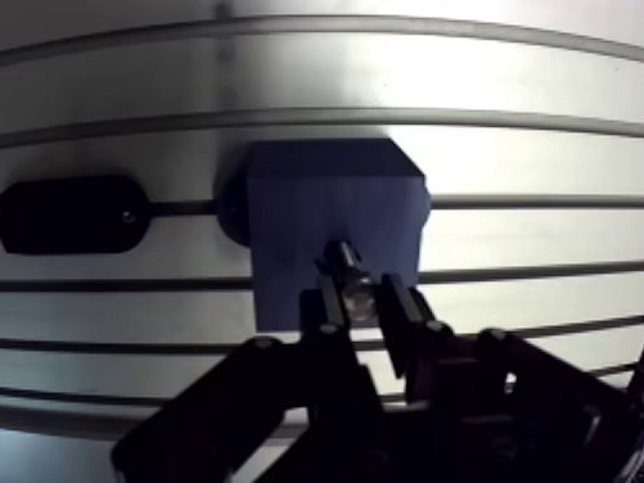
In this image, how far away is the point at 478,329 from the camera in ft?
1.06

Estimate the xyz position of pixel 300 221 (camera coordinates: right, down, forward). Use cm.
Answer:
(-0.9, -0.8, 20.7)

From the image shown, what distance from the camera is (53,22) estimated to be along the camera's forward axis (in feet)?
0.72

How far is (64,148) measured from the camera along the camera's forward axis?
0.823ft

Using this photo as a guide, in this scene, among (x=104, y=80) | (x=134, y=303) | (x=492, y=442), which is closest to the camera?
(x=492, y=442)

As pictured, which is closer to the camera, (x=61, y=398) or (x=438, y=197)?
(x=438, y=197)

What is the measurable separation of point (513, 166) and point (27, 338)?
344 mm

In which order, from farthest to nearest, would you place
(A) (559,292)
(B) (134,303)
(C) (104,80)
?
(A) (559,292), (B) (134,303), (C) (104,80)

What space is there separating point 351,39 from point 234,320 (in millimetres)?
183

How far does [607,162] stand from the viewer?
0.28m

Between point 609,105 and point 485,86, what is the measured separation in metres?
0.09

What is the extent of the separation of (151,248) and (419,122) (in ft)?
0.56

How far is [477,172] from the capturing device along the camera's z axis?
0.906ft

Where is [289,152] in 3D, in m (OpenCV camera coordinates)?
(-0.015, -0.043, 0.237)

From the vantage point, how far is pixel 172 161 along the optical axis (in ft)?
0.86

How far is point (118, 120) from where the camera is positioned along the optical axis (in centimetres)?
25.3

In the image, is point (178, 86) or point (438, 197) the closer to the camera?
point (178, 86)

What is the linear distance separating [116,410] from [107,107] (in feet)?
0.75

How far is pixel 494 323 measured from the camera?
1.062 feet

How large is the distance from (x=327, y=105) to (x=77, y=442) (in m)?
0.31

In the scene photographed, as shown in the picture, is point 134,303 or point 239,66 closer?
point 239,66

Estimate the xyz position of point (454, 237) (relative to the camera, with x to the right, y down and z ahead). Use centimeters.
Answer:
(8.1, -0.3, 29.3)

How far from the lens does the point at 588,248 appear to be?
30.5 centimetres
